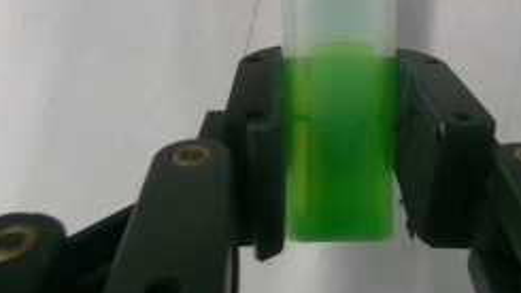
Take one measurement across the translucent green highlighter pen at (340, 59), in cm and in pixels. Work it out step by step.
Actual size ≈ 2.1 cm
Edge pixels: (286, 59), (392, 59)
Apparent size = 392 − 286 = 106 px
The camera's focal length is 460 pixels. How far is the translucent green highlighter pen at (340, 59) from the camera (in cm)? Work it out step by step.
Distance from the camera = focal length × actual size / apparent size = 460 × 2.1 / 106 = 9.1 cm
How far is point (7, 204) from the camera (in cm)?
16.9
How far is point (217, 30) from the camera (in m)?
0.17
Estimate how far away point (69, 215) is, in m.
0.17
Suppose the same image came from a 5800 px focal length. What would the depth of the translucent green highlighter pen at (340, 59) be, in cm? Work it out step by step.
Distance from the camera = focal length × actual size / apparent size = 5800 × 2.1 / 106 = 114.9 cm
